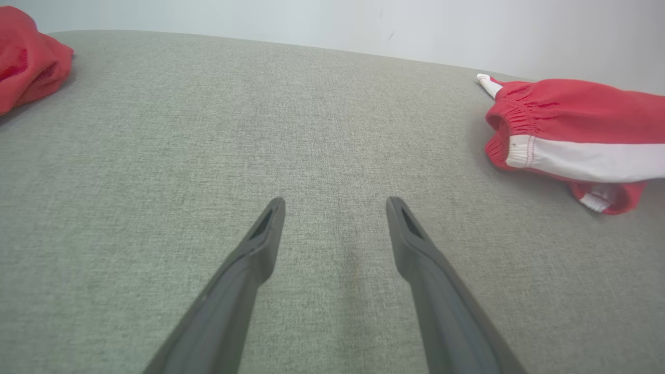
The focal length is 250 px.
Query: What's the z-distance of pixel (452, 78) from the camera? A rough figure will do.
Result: Roughly 0.35 meters.
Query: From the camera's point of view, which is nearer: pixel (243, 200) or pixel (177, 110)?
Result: Pixel (243, 200).
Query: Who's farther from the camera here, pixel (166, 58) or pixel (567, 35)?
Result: Pixel (567, 35).
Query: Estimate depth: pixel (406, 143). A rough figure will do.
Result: Roughly 0.22 meters.
